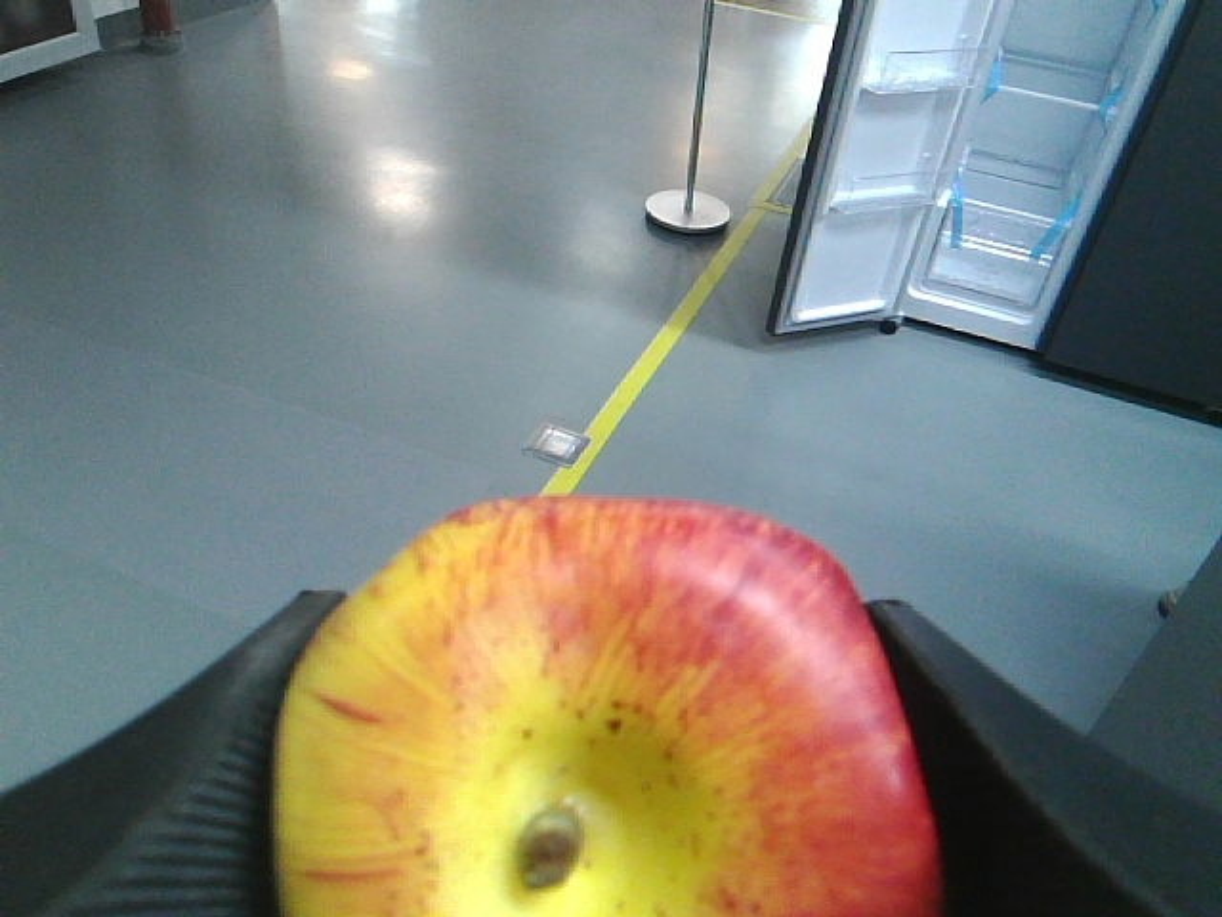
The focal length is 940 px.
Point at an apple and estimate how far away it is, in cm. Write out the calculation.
Location: (587, 707)
Opposite edges: (285, 706), (900, 706)
Size in the image = 900 - 285 = 615 px
Actual size ≈ 6.0 cm
Distance from the camera = focal length * actual size / size in the image = 940 * 6.0 / 615 = 9.2 cm
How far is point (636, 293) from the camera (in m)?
2.58
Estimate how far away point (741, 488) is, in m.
1.95
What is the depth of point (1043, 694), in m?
1.58
